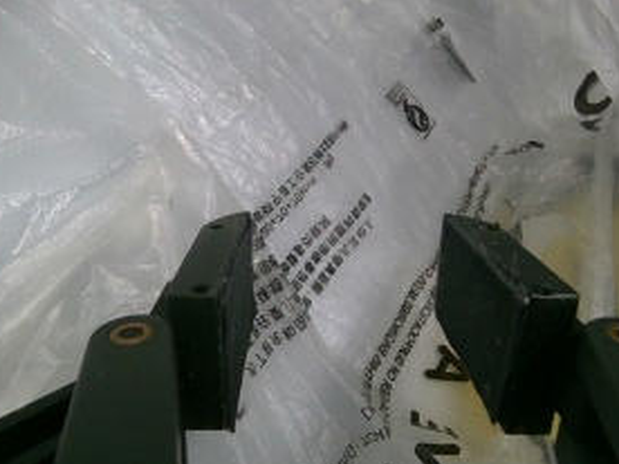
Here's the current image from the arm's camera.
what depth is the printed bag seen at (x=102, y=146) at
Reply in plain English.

Looking through the camera, the printed bag seen at (x=102, y=146) is about 11.6 cm away.

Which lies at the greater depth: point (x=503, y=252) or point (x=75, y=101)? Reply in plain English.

Between point (x=503, y=252) and point (x=75, y=101), the one lying at greater depth is point (x=75, y=101).

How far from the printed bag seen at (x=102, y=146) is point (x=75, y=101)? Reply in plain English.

Measured in 3D, the distance from point (x=75, y=101) to the printed bag seen at (x=102, y=146) is 1.3 cm.

